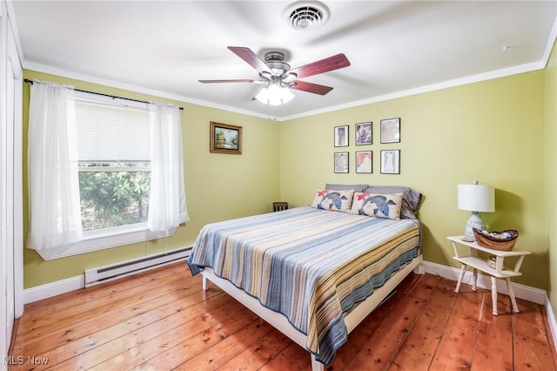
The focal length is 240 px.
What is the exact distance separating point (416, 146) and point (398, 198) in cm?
74

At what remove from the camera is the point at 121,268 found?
9.35 ft

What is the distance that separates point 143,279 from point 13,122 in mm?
1971

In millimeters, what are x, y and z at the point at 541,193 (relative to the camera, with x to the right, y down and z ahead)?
(2552, 80, 2316)

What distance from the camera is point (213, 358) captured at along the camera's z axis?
1668 mm

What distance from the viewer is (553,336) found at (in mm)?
1803

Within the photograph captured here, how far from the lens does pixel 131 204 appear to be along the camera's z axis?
308 centimetres

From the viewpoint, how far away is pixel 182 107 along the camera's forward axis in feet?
11.0

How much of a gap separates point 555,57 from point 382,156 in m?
1.79

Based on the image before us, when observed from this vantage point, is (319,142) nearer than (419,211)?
No

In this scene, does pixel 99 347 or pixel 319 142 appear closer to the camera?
pixel 99 347

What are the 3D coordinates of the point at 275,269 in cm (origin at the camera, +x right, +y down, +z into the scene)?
(-2, 61, 173)

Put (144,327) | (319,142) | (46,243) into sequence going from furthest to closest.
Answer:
1. (319,142)
2. (46,243)
3. (144,327)

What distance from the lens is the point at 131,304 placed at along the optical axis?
234 cm

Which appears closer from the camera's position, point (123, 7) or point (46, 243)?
point (123, 7)

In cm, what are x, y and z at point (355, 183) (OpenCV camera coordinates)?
(119, -3, 370)

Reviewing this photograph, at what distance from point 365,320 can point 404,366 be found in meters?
0.50

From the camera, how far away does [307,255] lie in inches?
68.8

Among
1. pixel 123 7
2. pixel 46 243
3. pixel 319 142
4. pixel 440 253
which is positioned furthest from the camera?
pixel 319 142

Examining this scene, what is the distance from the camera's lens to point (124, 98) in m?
2.87

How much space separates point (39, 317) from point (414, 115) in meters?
4.51

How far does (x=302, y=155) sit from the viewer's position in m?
4.41

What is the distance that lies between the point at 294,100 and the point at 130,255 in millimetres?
3061
